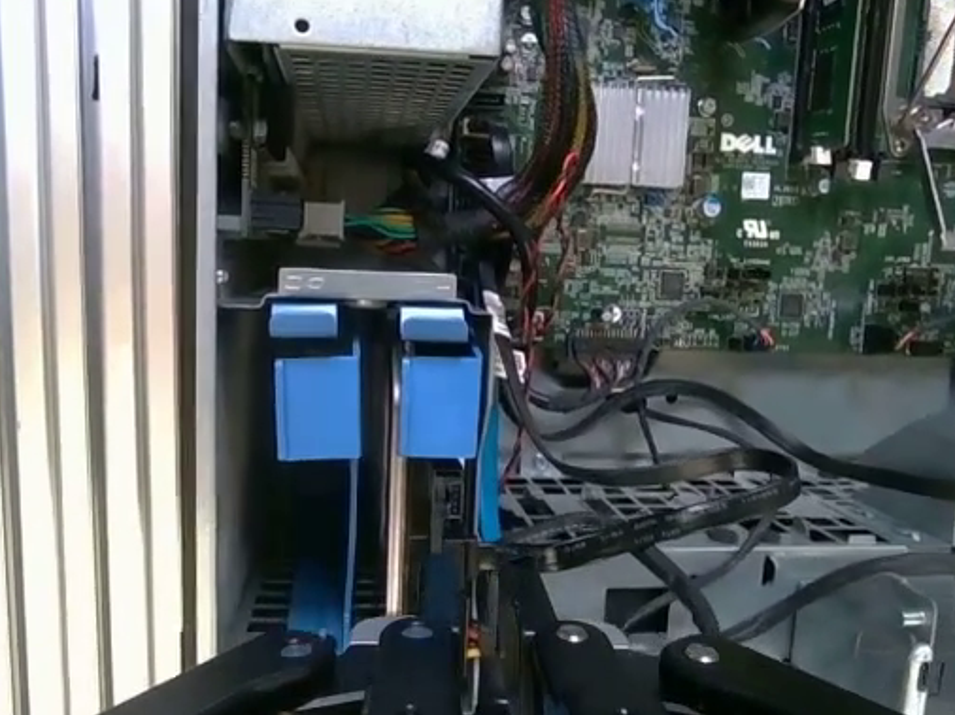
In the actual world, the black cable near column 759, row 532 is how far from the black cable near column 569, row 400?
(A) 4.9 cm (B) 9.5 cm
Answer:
B
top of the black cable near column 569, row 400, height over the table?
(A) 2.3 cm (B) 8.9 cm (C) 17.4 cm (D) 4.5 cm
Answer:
A
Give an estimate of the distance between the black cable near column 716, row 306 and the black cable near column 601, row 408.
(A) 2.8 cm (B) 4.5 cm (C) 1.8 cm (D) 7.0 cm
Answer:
D
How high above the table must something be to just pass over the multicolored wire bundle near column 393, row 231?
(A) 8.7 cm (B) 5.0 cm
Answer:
A
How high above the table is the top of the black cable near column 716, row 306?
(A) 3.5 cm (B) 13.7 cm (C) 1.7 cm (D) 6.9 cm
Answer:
C
